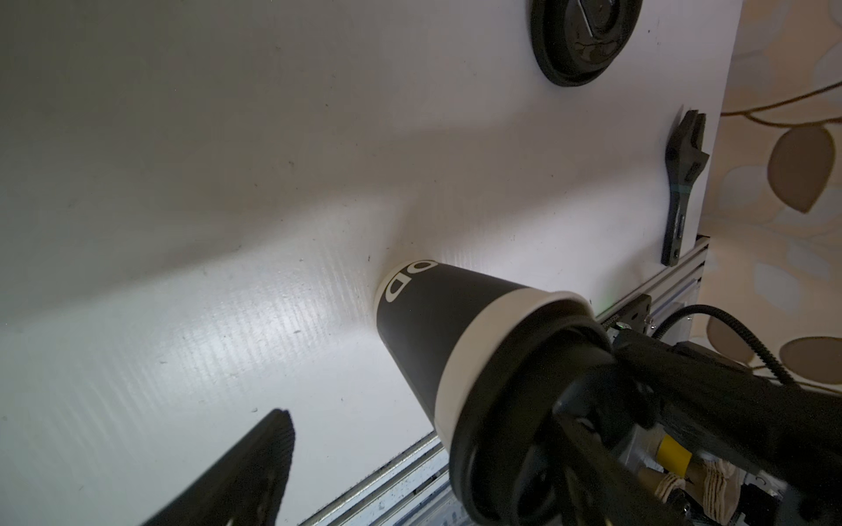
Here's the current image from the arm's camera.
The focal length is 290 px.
Does the straight-line distance between the gripper's fingertips and the takeout coffee at (445, 328) exceed 1.8 cm? (Y/N)
Y
Which way — left or right — should the gripper slide to avoid the lid at (479, 456)?
left
In the image, which vertical direction moves the gripper away from the lid at (479, 456)?
up
